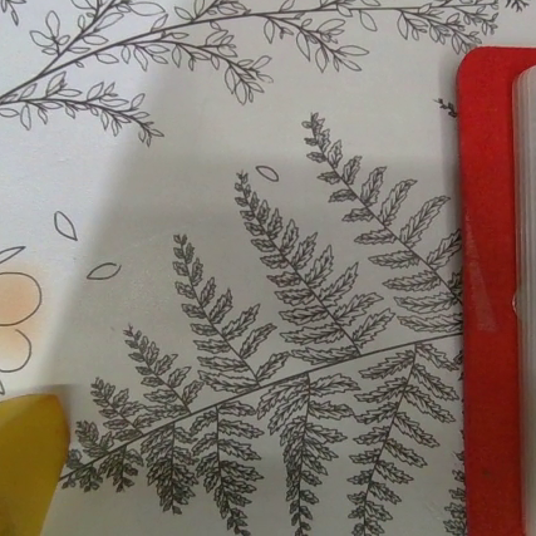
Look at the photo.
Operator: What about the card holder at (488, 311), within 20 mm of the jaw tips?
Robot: No
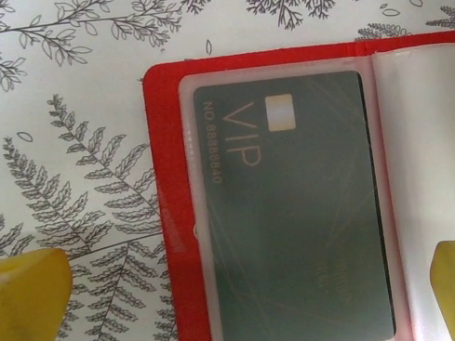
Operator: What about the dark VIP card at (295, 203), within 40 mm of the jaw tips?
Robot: Yes
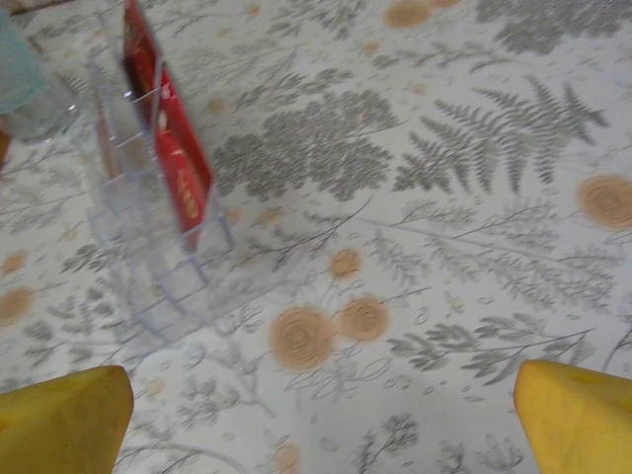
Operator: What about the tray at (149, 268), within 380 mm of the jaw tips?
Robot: Yes
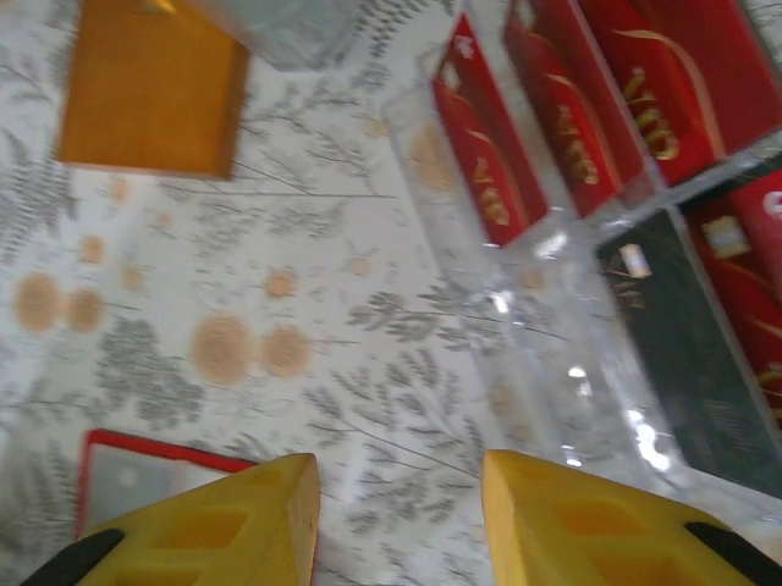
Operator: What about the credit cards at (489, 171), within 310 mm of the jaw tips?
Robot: Yes
